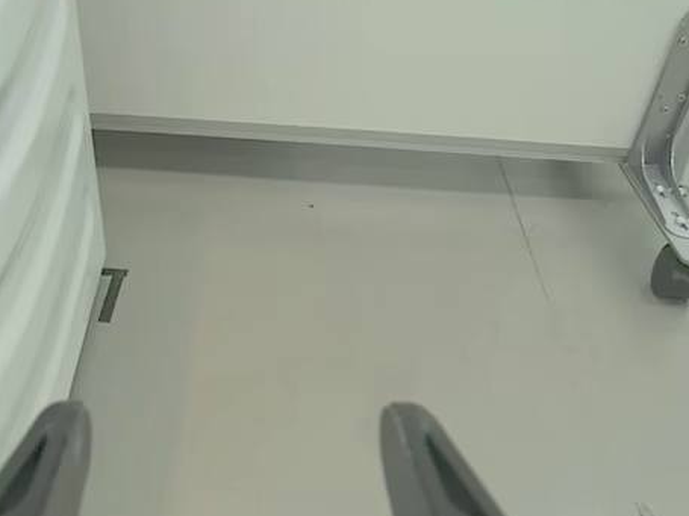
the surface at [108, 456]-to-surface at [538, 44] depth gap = 285mm.
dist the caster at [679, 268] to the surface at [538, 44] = 262mm.
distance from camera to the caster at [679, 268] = 803mm.
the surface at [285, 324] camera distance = 730mm.
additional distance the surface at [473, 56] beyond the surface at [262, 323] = 118mm.
